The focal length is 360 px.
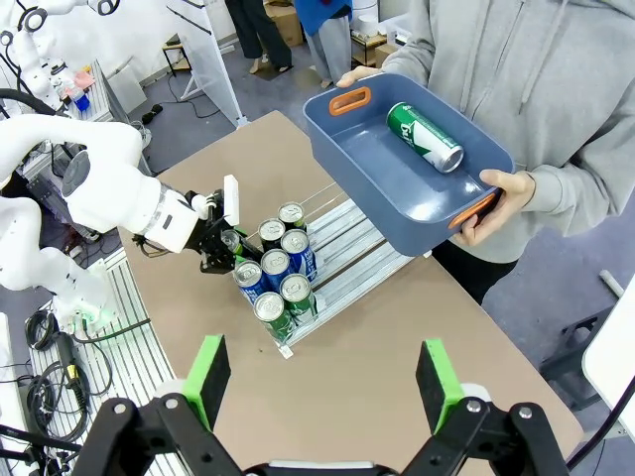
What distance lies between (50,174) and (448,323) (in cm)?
201.2

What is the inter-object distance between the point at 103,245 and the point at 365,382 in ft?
6.468

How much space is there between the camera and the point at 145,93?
9.324 feet

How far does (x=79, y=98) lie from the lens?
1.521m

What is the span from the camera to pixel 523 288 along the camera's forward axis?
5.146ft

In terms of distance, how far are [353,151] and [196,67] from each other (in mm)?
2311

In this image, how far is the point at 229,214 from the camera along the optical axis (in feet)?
1.649

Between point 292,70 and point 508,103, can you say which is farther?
point 292,70

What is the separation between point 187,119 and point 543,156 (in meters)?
2.595

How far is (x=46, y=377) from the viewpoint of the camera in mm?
804

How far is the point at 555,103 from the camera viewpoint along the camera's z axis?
40.1cm

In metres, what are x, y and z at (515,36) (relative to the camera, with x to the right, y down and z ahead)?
(0.284, -0.302, 0.391)

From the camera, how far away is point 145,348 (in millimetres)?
850

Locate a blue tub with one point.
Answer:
[367,159]

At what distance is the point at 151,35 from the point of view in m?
2.579

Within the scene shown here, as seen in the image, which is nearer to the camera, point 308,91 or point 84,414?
point 84,414

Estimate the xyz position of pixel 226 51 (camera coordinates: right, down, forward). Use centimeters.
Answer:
(-88.0, -191.7, 305.5)

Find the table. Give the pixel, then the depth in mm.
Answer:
(397, 327), 680 mm

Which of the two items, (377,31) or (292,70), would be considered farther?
(292,70)
